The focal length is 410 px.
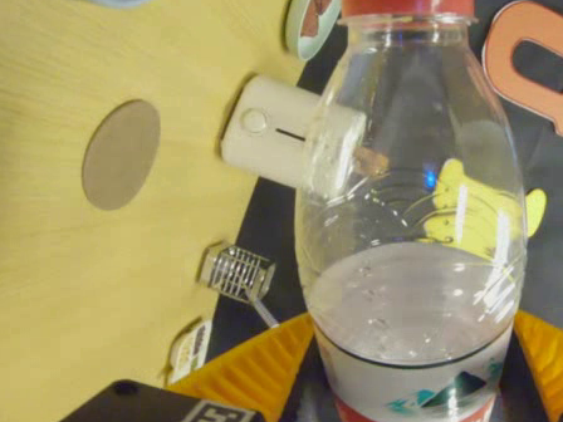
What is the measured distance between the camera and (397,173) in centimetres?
8.4

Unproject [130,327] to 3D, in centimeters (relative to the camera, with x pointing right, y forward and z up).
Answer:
(-18.8, 45.0, -15.8)

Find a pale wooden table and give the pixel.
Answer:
(14, 211)

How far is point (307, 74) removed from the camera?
76.9 centimetres

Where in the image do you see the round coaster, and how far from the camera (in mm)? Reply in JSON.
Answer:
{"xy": [122, 155], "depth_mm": 339}

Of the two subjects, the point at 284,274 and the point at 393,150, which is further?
the point at 284,274

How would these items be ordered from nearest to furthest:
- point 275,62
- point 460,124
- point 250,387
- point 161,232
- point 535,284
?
1. point 460,124
2. point 250,387
3. point 161,232
4. point 275,62
5. point 535,284

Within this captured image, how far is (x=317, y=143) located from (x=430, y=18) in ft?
0.141

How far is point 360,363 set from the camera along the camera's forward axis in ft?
0.338

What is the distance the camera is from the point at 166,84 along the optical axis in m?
0.351

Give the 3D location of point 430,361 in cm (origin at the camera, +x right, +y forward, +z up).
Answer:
(3.4, 9.3, -4.5)

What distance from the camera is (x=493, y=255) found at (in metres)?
0.086

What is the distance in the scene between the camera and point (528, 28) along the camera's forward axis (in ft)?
2.411

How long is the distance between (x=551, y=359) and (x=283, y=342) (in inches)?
3.17

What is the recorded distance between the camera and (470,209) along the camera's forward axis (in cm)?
8.3

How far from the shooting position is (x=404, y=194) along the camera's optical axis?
0.085m

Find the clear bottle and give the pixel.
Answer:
[411, 211]

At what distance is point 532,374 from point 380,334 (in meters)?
0.044

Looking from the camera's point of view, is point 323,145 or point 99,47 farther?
point 99,47

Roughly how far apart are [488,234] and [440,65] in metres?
0.046
